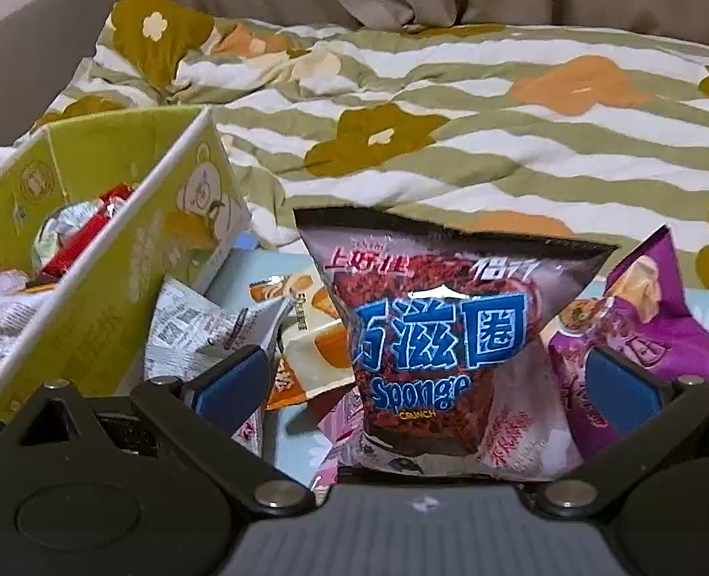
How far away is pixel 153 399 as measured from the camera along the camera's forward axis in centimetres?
8.7

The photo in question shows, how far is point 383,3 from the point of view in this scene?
115.6cm

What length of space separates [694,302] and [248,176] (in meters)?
0.71

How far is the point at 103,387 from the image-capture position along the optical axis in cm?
30.0

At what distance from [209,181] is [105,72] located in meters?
1.10

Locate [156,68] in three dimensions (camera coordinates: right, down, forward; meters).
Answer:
(-0.532, -0.549, 1.122)

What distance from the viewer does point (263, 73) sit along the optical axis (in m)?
1.06

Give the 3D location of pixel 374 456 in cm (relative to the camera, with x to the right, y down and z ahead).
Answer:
(0.6, 6.1, 17.0)

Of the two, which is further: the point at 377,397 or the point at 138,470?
the point at 377,397

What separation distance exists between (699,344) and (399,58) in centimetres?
99.6

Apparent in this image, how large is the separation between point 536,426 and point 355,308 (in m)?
0.08

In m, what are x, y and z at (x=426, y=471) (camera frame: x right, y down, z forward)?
(0.023, 0.065, 0.163)

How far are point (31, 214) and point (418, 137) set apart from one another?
613 mm

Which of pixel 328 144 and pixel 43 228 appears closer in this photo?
pixel 43 228

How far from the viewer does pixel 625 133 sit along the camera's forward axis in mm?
716

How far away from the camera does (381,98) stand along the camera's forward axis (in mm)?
957

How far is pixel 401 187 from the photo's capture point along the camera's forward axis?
2.361ft

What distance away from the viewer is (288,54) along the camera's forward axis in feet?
3.52

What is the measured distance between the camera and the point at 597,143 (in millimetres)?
718

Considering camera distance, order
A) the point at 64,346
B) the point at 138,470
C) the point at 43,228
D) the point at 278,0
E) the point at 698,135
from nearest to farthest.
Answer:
the point at 138,470 < the point at 64,346 < the point at 43,228 < the point at 698,135 < the point at 278,0

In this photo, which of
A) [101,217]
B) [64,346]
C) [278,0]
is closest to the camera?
[64,346]

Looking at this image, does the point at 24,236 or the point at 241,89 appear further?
the point at 241,89

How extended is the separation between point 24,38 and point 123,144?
3.821 feet
